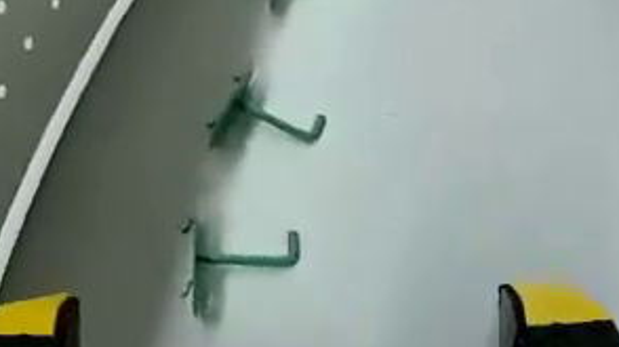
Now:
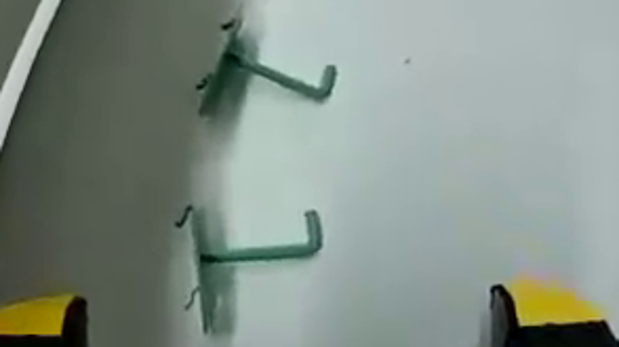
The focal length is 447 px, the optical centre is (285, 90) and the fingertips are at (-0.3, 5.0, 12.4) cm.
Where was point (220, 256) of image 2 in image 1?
[214, 258]
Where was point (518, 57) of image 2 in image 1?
[497, 110]
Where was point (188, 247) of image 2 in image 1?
[188, 249]
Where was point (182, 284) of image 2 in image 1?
[180, 277]
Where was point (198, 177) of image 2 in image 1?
[204, 199]
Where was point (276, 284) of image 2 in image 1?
[261, 286]
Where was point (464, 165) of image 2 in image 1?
[434, 201]
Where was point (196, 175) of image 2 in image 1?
[202, 198]
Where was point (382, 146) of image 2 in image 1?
[361, 181]
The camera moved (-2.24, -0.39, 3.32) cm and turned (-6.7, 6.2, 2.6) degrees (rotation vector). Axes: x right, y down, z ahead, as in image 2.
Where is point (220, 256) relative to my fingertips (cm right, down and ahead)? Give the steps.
Same point in image 1: (214, 258)
Lens distortion: too large to triangulate
Depth by eye ~ 13.8 cm
Right of the camera ~ -2.1 cm
Down from the camera ~ 5.4 cm
From the fingertips = (right, down, depth) - fingertips = (-2.1, 5.4, 13.8) - (-0.3, 5.0, 12.4) = (-1.8, 0.4, 1.4) cm
If I closed now, would that point be between the fingertips? maybe
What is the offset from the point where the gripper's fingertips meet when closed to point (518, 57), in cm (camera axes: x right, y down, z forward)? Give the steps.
Same point in image 1: (497, 110)
Lens distortion: too large to triangulate
Depth by eye ~ 17.1 cm
Right of the camera ~ 9.9 cm
Down from the camera ~ -1.4 cm
From the fingertips = (right, down, depth) - fingertips = (9.9, -1.4, 17.1) - (-0.3, 5.0, 12.4) = (10.2, -6.4, 4.7) cm
If I closed now, would that point be between the fingertips? no
